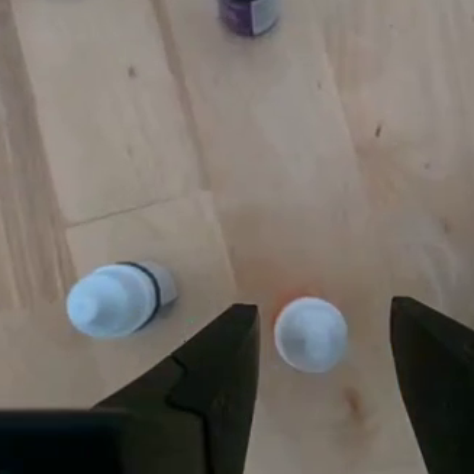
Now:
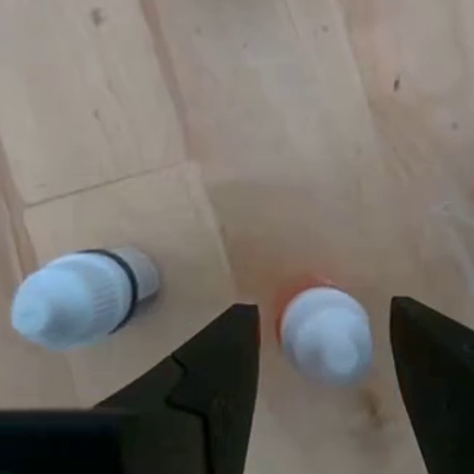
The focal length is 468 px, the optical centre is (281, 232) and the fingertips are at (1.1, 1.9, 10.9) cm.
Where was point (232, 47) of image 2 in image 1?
[243, 98]
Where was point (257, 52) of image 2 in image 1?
[263, 103]
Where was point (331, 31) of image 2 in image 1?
[324, 88]
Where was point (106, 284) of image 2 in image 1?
[137, 289]
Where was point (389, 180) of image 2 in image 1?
[370, 210]
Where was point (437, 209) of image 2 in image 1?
[410, 235]
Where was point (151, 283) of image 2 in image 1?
[170, 291]
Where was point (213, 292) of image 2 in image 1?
[220, 299]
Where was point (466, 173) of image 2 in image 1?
[435, 205]
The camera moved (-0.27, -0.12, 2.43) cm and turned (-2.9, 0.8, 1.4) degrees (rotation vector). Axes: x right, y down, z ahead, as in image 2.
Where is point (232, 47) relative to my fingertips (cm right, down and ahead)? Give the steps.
In image 1: (243, 98)
Lens distortion: small
With the camera's turn undone = (243, 98) rotated by (2.9, -0.8, -1.4) degrees = (232, 73)
Disparity in y = 73 − 47 = 26 px
Pixels from centre = 73 − 232 = -159 px
Depth = (focal length × move down − pixels from centre × move ahead) / disparity = (468 × (-0.12) − (-159) × 2.43) / 26 = (-56.16 − (-386.37)) / 26 = 330.21 / 26 = 12.7 cm
Right of the camera = (x − centre x) × depth / focal length = (232 − 281) × 12.7 / 468 = -1.3 cm
Down from the camera = (y − centre y) × depth / focal length = (47 − 232) × 12.7 / 468 = -5.0 cm
From the fingertips = (right, down, depth) − fingertips = (-1.3, -5.0, 12.7) − (1.1, 1.9, 10.9) = (-2.4, -6.9, 1.8) cm
Between the fingers? no
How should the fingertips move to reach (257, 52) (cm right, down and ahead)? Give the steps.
In image 1: (263, 103)
Lens distortion: small
With the camera's turn undone = (263, 103) rotated by (2.9, -0.8, -1.4) degrees = (253, 78)
Disparity in y = 78 − 52 = 26 px
Pixels from centre = 78 − 232 = -154 px
Depth = (focal length × move down − pixels from centre × move ahead) / disparity = (468 × (-0.12) − (-154) × 2.43) / 26 = (-56.16 − (-374.22)) / 26 = 318.06 / 26 = 12.2 cm
Right of the camera = (x − centre x) × depth / focal length = (257 − 281) × 12.2 / 468 = -0.6 cm
Down from the camera = (y − centre y) × depth / focal length = (52 − 232) × 12.2 / 468 = -4.7 cm
From the fingertips = (right, down, depth) − fingertips = (-0.6, -4.7, 12.2) − (1.1, 1.9, 10.9) = (-1.7, -6.6, 1.3) cm
Between the fingers? no
